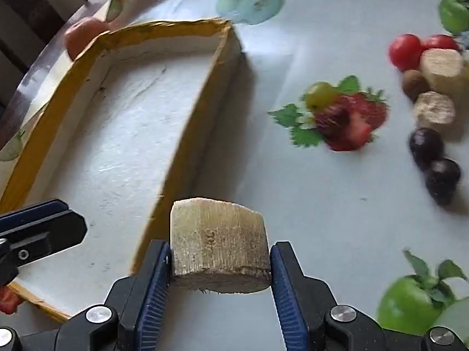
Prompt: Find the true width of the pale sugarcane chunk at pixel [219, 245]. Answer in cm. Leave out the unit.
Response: 3.5

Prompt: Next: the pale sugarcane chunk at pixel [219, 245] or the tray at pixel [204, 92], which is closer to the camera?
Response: pale sugarcane chunk

